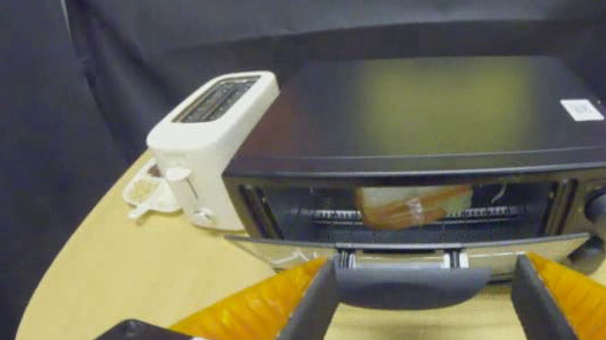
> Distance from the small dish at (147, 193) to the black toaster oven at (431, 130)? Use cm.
47.2 centimetres
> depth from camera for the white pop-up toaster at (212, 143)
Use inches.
15.7 inches
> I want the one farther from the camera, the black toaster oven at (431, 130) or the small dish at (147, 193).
The small dish
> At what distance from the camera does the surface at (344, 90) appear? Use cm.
35.0 centimetres
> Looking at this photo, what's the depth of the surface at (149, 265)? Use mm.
457 millimetres
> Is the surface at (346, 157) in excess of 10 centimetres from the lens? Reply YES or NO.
YES
